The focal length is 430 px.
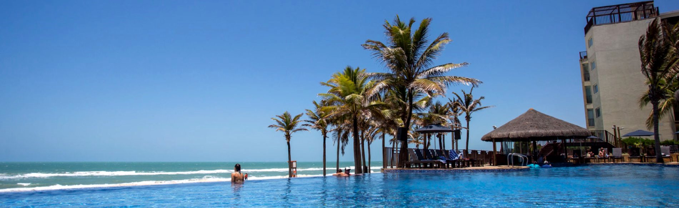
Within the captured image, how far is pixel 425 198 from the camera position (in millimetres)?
9008

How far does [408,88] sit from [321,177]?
5.18 metres

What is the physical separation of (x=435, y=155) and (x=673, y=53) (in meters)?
11.8

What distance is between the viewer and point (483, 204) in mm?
7898

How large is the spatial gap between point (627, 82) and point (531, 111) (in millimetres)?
16031

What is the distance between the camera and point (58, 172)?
66.0 m

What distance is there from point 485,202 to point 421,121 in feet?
67.4

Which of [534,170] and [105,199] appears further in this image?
[534,170]

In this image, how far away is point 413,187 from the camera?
11539 millimetres

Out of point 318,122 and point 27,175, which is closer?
point 318,122

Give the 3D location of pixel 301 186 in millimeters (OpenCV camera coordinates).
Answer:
(-1181, 2538, 13203)

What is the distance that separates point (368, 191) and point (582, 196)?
4.72 metres

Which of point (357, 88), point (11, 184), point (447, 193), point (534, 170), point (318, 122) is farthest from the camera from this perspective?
point (11, 184)

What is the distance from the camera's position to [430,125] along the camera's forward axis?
18938 millimetres

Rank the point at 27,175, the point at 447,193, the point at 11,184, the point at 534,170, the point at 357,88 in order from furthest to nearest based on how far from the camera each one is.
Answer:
the point at 27,175
the point at 11,184
the point at 357,88
the point at 534,170
the point at 447,193

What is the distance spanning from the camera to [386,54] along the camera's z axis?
17.7 metres

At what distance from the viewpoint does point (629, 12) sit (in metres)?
33.5

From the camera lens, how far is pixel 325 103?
80.1ft

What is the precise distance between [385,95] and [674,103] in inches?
806

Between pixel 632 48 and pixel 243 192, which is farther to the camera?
pixel 632 48

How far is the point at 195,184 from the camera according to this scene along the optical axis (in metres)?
14.8

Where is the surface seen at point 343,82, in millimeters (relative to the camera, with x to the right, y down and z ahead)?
(206, -1032, 20578)

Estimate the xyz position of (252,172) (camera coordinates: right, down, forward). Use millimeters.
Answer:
(-13484, 10610, 66125)
